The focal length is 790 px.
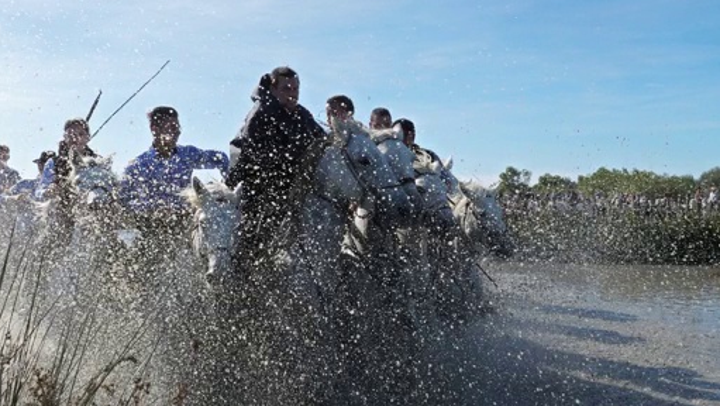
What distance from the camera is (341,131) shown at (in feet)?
18.0

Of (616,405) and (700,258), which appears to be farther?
(700,258)

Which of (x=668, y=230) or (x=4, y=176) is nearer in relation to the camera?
(x=4, y=176)

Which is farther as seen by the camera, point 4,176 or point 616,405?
point 4,176

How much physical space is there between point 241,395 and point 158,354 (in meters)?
0.72

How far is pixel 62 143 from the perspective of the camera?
7983 mm

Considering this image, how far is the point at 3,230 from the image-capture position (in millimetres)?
9111

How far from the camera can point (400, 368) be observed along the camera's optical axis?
588 centimetres

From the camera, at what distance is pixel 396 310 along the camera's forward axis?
5.99m

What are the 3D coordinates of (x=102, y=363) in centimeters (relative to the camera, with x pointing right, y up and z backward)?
(-161, -100, -494)

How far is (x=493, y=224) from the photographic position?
7926 mm

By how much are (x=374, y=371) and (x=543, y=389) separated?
5.83 ft

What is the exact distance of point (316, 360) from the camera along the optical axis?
4929mm

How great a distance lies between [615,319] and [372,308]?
631 cm

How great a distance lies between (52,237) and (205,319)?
7.69 feet

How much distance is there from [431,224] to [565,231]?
15596 mm

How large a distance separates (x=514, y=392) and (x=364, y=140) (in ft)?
8.22

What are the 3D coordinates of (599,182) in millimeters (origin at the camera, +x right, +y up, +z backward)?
(15198, 1302, -50440)

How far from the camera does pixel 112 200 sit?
20.5ft

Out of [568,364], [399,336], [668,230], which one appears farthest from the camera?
[668,230]

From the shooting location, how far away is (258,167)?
5.47 meters

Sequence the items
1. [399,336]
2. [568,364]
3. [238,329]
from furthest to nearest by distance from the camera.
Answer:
[568,364]
[399,336]
[238,329]

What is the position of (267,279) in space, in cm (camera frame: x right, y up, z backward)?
(-60, -49, -509)
